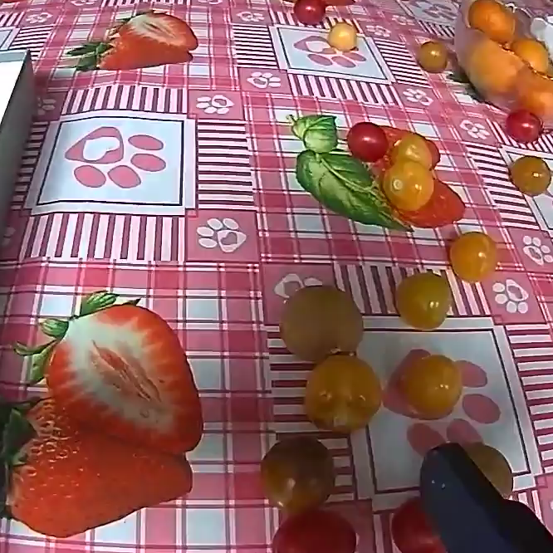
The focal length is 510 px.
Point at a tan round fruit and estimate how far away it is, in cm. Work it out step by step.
Location: (321, 319)
Endpoints: (281, 333), (358, 310)
Apparent size = √((358 - 281)² + (333 - 310)²) = 80 px
Actual size ≈ 2.7 cm
Depth = focal length · actual size / apparent size = 510 · 2.7 / 80 = 17.2 cm
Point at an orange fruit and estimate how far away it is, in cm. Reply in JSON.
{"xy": [487, 16], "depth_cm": 27.5}
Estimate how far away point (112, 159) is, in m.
0.230
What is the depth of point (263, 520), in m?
0.145
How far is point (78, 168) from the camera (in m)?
0.225
